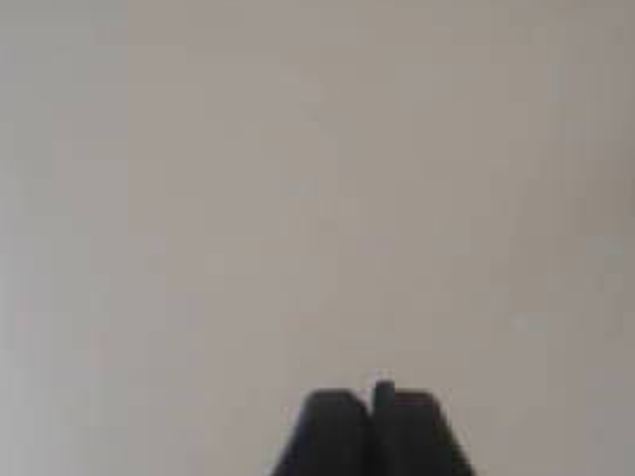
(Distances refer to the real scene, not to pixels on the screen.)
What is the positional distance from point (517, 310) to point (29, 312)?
0.410 feet

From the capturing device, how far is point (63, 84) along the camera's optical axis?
0.38 m

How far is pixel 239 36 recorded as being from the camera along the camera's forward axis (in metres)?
0.39

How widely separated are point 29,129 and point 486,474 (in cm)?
18.4

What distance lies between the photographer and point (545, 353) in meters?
0.28

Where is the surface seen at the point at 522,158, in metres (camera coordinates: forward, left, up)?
(0.336, -0.059, 0.023)

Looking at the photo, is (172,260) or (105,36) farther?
(105,36)

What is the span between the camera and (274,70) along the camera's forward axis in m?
0.38

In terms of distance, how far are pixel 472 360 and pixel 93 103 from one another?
0.16 meters

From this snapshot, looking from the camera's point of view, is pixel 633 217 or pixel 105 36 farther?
pixel 105 36

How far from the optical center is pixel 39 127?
0.36 meters

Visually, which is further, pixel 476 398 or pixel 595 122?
pixel 595 122

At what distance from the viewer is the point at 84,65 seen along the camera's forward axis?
386 millimetres

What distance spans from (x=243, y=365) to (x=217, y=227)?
5.0cm

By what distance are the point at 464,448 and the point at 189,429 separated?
0.209 ft

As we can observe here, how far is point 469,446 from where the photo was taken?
266 mm

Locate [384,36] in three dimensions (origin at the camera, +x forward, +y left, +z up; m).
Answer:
(0.386, -0.022, 0.067)

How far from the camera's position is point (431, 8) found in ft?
1.30

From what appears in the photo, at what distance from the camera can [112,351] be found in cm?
29.5

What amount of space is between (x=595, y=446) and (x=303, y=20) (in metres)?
0.19

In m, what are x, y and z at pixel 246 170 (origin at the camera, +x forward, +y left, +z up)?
(0.341, 0.021, 0.020)
